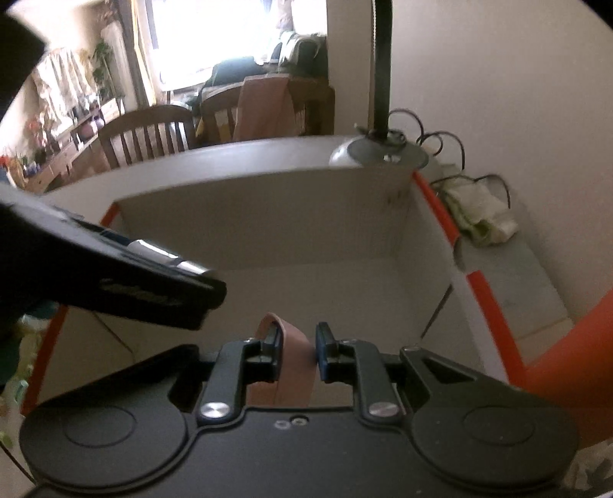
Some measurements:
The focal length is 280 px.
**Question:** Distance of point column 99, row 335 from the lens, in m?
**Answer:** Roughly 0.172 meters.

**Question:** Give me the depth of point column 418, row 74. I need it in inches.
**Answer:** Roughly 21.8 inches.

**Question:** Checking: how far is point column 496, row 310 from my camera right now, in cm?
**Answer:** Roughly 12.4 centimeters.

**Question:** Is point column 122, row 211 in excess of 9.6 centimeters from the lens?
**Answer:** Yes.

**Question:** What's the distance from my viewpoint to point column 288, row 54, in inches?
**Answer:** Roughly 58.1 inches.

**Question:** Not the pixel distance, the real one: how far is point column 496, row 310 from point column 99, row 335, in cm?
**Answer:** Roughly 26.3 centimeters.

